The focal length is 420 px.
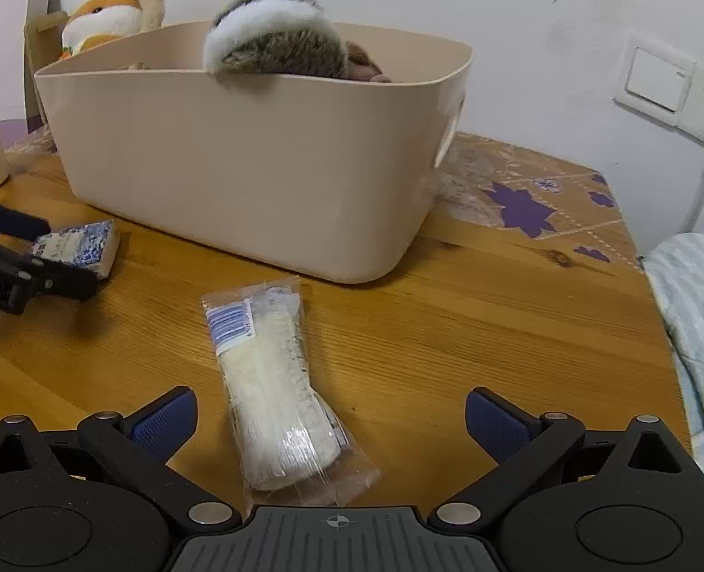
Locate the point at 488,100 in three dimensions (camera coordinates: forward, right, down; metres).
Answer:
(0.420, 0.154, -0.207)

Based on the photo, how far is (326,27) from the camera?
148mm

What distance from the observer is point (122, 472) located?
6.3cm

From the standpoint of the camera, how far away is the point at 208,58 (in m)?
0.151

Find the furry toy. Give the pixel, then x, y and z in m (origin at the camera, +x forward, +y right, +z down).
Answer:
[278, 38], at (0.139, -0.027, -0.095)

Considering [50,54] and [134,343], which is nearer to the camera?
[134,343]

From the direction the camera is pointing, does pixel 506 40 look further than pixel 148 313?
Yes

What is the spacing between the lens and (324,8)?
399 mm

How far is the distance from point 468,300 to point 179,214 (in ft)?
0.594

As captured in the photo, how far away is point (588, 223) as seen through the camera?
32.4cm

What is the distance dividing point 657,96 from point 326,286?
424mm

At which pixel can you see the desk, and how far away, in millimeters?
[481, 327], 225 millimeters

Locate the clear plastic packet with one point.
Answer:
(278, 383)

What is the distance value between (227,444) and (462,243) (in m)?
0.200

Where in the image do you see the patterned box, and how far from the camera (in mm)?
[81,244], 226 mm

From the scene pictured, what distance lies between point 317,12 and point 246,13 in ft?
0.093

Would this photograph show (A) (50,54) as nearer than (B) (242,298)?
No

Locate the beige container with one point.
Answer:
(255, 162)

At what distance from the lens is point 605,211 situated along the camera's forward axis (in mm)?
348

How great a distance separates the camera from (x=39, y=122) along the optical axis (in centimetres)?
48.7

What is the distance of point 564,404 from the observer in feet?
0.616

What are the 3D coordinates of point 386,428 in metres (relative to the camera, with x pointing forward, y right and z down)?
(0.175, 0.015, 0.062)
